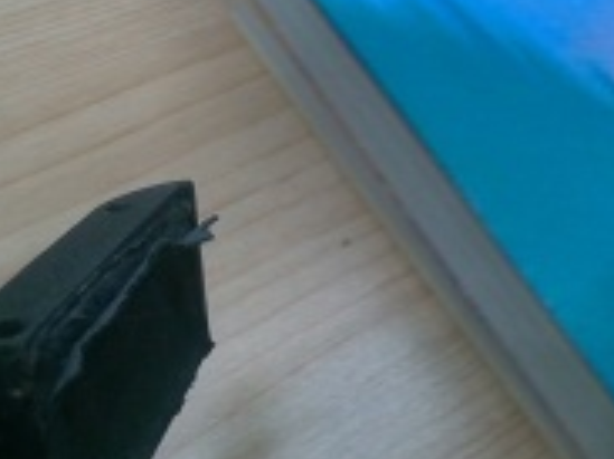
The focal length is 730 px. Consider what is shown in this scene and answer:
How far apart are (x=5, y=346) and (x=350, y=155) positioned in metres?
0.090

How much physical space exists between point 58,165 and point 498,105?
0.091 m

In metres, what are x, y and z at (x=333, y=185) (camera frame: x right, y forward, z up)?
(0.006, 0.154, 0.009)

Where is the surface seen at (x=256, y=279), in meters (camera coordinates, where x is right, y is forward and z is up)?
(-0.009, 0.145, -0.009)

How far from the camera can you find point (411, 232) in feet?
0.457

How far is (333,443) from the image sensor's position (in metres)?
0.130

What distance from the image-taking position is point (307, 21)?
13.5 cm

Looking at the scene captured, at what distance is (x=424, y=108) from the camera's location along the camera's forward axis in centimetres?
11.7

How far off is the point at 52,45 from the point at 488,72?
10.4 centimetres

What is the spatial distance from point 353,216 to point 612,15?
0.211 feet

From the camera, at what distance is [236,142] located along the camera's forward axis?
159 mm

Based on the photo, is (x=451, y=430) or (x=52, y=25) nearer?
(x=451, y=430)

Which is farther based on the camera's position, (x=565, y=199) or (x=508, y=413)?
(x=508, y=413)

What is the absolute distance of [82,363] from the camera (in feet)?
0.240

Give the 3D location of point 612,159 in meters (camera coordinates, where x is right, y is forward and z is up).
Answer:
(0.050, 0.113, 0.011)

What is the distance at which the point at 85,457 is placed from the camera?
0.074m

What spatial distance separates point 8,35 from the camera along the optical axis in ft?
0.575

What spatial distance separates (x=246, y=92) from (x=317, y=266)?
0.046 m

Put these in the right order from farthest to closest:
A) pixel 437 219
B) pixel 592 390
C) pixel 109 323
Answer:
pixel 437 219 → pixel 592 390 → pixel 109 323

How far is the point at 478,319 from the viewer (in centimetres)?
13.0

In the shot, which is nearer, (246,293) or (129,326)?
(129,326)

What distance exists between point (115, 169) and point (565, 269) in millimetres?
95

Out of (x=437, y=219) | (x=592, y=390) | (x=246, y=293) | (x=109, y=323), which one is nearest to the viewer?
(x=109, y=323)
